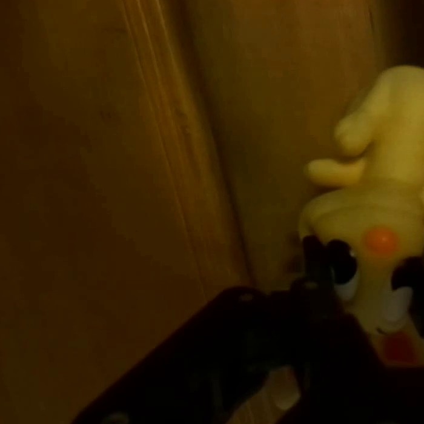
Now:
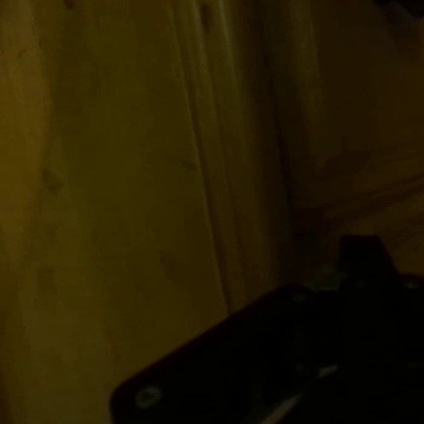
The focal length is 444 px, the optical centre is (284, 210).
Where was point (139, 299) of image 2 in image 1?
[83, 158]
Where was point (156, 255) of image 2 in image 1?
[98, 113]
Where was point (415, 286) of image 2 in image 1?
on the gripper
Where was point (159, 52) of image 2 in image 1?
out of view
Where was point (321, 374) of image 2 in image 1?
on the gripper
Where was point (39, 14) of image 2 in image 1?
out of view
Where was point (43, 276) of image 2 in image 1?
out of view
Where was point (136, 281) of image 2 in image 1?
[79, 143]
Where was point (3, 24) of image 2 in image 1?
out of view
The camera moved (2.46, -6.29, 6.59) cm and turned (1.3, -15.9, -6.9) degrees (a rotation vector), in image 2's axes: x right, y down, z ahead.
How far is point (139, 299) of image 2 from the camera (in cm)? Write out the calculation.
In image 1: (83, 158)
Lens distortion: small
With the camera's turn undone = (83, 158) rotated by (-1.3, 15.9, 6.9) degrees = (224, 157)
Parallax in y = 157 − 299 = -142 px
Pixels from centre = 157 − 210 = -53 px
Depth = (focal length × move down − pixels from centre × move ahead) / parallax = (444 × (-6.29) − (-53) × 6.59) / (-142) = (-2792.76 − (-349.27)) / (-142) = -2443.49 / (-142) = 17.2 cm
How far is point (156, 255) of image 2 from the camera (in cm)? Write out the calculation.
In image 1: (98, 113)
Lens distortion: small
With the camera's turn undone = (98, 113) rotated by (-1.3, 15.9, 6.9) degrees = (242, 117)
Parallax in y = 117 − 255 = -138 px
Pixels from centre = 117 − 210 = -93 px
Depth = (focal length × move down − pixels from centre × move ahead) / parallax = (444 × (-6.29) − (-93) × 6.59) / (-138) = (-2792.76 − (-612.87)) / (-138) = -2179.89 / (-138) = 15.8 cm
